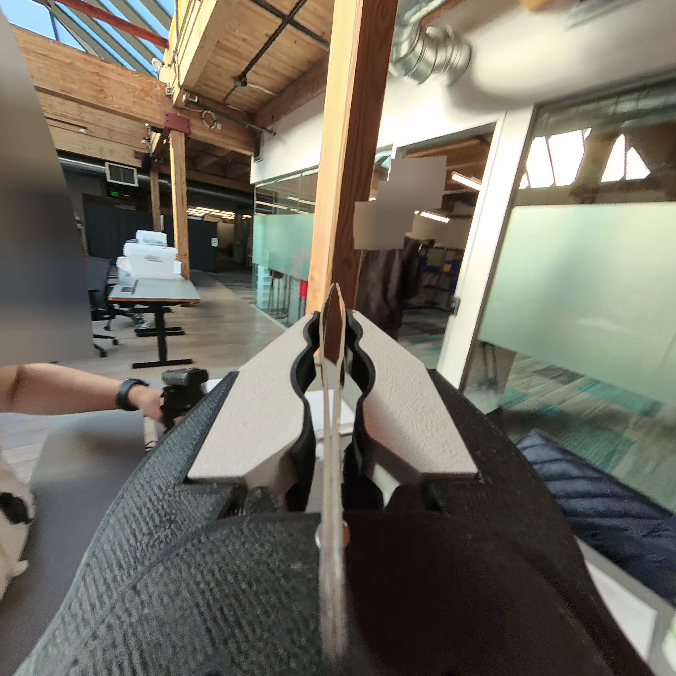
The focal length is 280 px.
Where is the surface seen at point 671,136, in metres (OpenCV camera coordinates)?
(1.571, -0.952, 1.337)

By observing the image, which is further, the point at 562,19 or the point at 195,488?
the point at 562,19

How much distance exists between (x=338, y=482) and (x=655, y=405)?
2137 mm

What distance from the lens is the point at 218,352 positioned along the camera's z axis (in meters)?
3.545

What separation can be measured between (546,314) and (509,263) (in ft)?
1.339

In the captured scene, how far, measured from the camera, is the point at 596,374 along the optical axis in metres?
1.608

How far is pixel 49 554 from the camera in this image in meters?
0.368

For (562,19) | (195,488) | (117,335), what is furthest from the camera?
(117,335)

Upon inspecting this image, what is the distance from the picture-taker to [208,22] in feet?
8.100

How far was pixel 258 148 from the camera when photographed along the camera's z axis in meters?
4.977

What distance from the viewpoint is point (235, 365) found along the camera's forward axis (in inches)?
127.33

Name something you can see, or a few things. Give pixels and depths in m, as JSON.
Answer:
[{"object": "wooden post", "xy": [351, 164], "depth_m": 1.110}]

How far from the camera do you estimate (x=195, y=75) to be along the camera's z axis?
335.9cm

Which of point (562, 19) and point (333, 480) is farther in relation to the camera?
point (562, 19)

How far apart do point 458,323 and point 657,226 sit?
1.109 meters

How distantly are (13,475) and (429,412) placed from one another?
0.590 meters

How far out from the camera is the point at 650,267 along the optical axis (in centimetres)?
140.2

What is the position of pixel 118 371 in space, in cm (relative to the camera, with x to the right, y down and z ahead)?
(-216.8, 33.2, 279.7)
